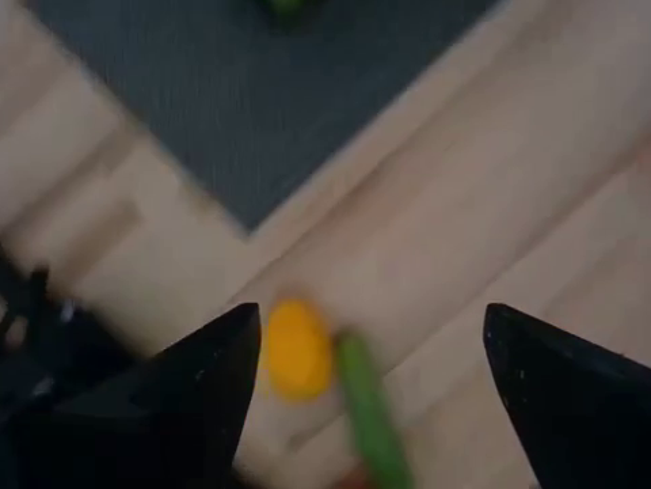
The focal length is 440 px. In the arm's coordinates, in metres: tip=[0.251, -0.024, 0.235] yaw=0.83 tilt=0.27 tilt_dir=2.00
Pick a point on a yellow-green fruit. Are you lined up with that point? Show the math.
Yellow-green fruit: at (299, 357)
Spot straight below the gripper: (318, 240)
Offset right in the picture ≈ -0.017 m
Offset up in the picture ≈ -0.082 m
Picture right, in the arm's axes = (cos(yaw), sin(yaw)) = (cos(0.83), sin(0.83)) = (0.675, 0.738)
Picture up, in the arm's axes = (-sin(yaw), cos(yaw)) = (-0.738, 0.675)
Move = offset right · picture right + offset up · picture up = -0.017 · (0.675, 0.738) + (-0.082) · (-0.738, 0.675) = (0.049, -0.068) m
Goal = tip + move = (0.251, -0.024) + (0.049, -0.068) = (0.300, -0.092) m
Distance to move = √(0.049² + (-0.068)²) = 0.084 m
Lined up (within 0.02 m)? 0.084 ≥ 0.02, so no
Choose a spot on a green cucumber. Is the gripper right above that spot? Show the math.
Green cucumber: at (375, 435)
Spot straight below the gripper: (318, 240)
Offset right in the picture ≈ 0.043 m
Offset up in the picture ≈ -0.156 m
Picture right, in the arm's axes = (cos(yaw), sin(yaw)) = (cos(0.83), sin(0.83)) = (0.675, 0.738)
Picture up, in the arm's axes = (-sin(yaw), cos(yaw)) = (-0.738, 0.675)
Move = offset right · picture right + offset up · picture up = 0.043 · (0.675, 0.738) + (-0.156) · (-0.738, 0.675) = (0.144, -0.074) m
Goal = tip + move = (0.251, -0.024) + (0.144, -0.074) = (0.395, -0.098) m
Distance to move = √(0.144² + (-0.074)²) = 0.162 m
Lined up (within 0.02 m)? 0.162 ≥ 0.02, so no
